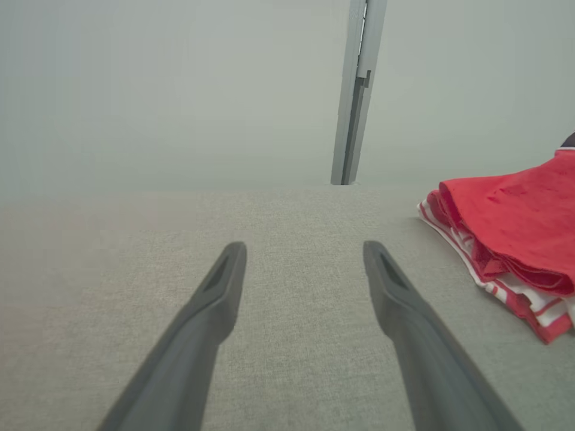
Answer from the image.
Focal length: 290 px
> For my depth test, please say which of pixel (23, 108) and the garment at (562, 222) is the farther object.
Pixel (23, 108).
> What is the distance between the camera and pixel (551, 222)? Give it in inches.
Approx. 8.8 in.
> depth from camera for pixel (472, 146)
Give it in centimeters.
Approx. 72.7 cm.
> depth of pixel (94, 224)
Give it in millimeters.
Approx. 314 mm.
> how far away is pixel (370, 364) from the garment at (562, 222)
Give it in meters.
Approx. 0.201 m.
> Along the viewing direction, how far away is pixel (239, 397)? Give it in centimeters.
Approx. 16.0 cm.
